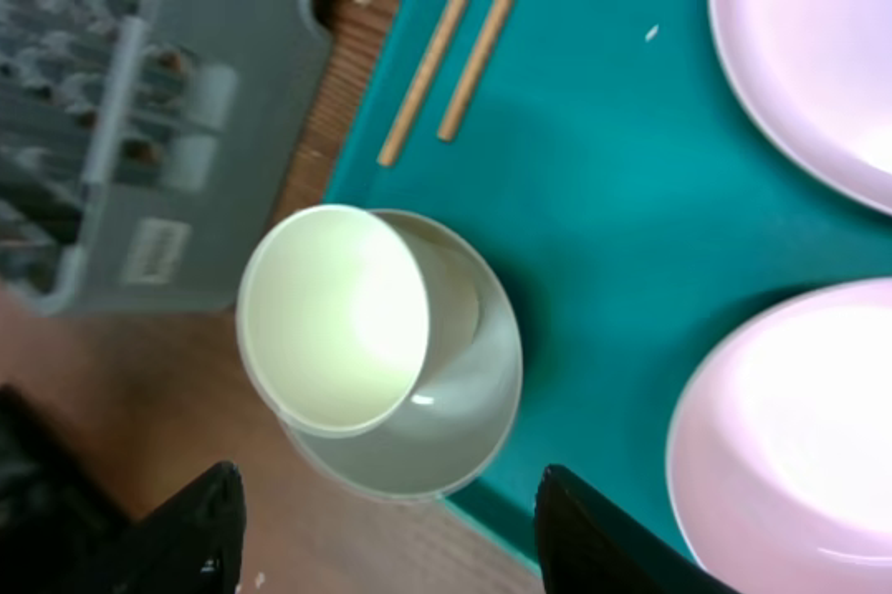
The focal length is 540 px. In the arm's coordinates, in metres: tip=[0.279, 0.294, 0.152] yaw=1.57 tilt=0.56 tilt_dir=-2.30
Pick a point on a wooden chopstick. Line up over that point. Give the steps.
Wooden chopstick: at (422, 88)
Where the gripper would land: (522, 370)
Gap right in the picture ~ -0.057 m
Gap up in the picture ~ 0.122 m
Picture right, in the arm's axes = (cos(yaw), sin(yaw)) = (cos(1.57), sin(1.57)) = (0.001, 1.000)
Picture up, in the arm's axes = (-sin(yaw), cos(yaw)) = (-1.000, 0.001)
Move = gap right * picture right + gap up * picture up = -0.057 * (0.001, 1.000) + 0.122 * (-1.000, 0.001) = (-0.122, -0.057) m
Target = tip + move = (0.279, 0.294) + (-0.122, -0.057) = (0.157, 0.237) m
Distance to move = sqrt((-0.122)**2 + (-0.057)**2) = 0.135 m
Lined up before the move (within 0.02 m)? 0.135 >= 0.02, so no
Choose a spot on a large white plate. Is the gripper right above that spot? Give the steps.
Large white plate: at (820, 57)
Where the gripper would land: (522, 370)
Gap right in the picture ~ 0.093 m
Gap up in the picture ~ 0.112 m
Picture right, in the arm's axes = (cos(yaw), sin(yaw)) = (cos(1.57), sin(1.57)) = (0.001, 1.000)
Picture up, in the arm's axes = (-sin(yaw), cos(yaw)) = (-1.000, 0.001)
Move = gap right * picture right + gap up * picture up = 0.093 * (0.001, 1.000) + 0.112 * (-1.000, 0.001) = (-0.112, 0.093) m
Target = tip + move = (0.279, 0.294) + (-0.112, 0.093) = (0.167, 0.387) m
Distance to move = sqrt((-0.112)**2 + 0.093**2) = 0.146 m
Lined up (within 0.02 m)? 0.146 >= 0.02, so no
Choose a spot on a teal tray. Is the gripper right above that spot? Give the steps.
Teal tray: at (647, 224)
Where the gripper would land: (522, 370)
Gap right in the picture ~ 0.041 m
Gap up in the picture ~ 0.055 m
Picture right, in the arm's axes = (cos(yaw), sin(yaw)) = (cos(1.57), sin(1.57)) = (0.001, 1.000)
Picture up, in the arm's axes = (-sin(yaw), cos(yaw)) = (-1.000, 0.001)
Move = gap right * picture right + gap up * picture up = 0.041 * (0.001, 1.000) + 0.055 * (-1.000, 0.001) = (-0.055, 0.041) m
Target = tip + move = (0.279, 0.294) + (-0.055, 0.041) = (0.224, 0.335) m
Distance to move = sqrt((-0.055)**2 + 0.041**2) = 0.069 m
Lined up (within 0.02 m)? 0.069 >= 0.02, so no
